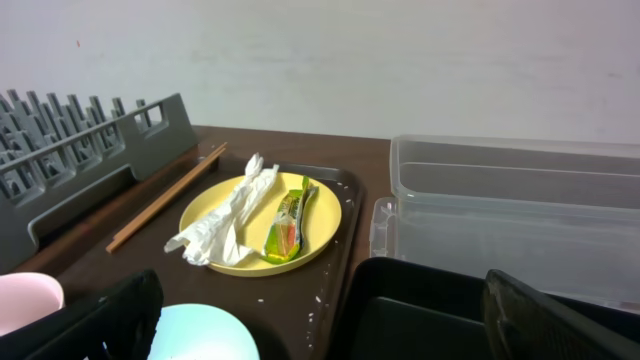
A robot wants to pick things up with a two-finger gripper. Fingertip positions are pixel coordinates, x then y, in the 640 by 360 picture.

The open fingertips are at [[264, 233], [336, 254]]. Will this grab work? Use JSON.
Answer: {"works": true}

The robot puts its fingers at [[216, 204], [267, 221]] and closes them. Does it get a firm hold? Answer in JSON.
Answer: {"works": true}

